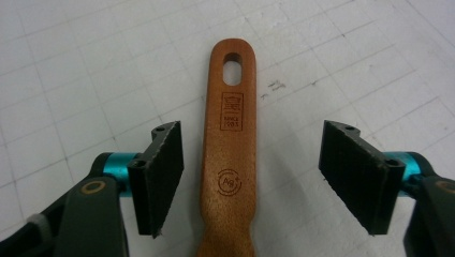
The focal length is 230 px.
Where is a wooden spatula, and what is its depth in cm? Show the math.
Position in the image: (228, 184)
Edge pixels: (204, 146), (255, 148)
Apparent size = sqrt((255 - 204)**2 + (148 - 146)**2) = 51 px
Real size ~ 2.4 cm
Distance from the camera = focal length * real size / apparent size = 230 * 2.4 / 51 = 10.8 cm
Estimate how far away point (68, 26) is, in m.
0.135
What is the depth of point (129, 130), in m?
0.117
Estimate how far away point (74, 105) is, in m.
0.120
